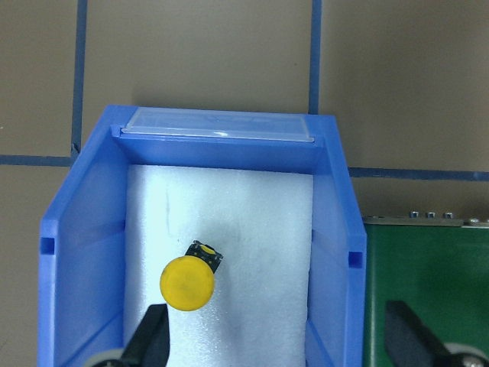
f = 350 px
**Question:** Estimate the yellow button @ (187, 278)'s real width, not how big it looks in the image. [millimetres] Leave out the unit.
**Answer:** 38

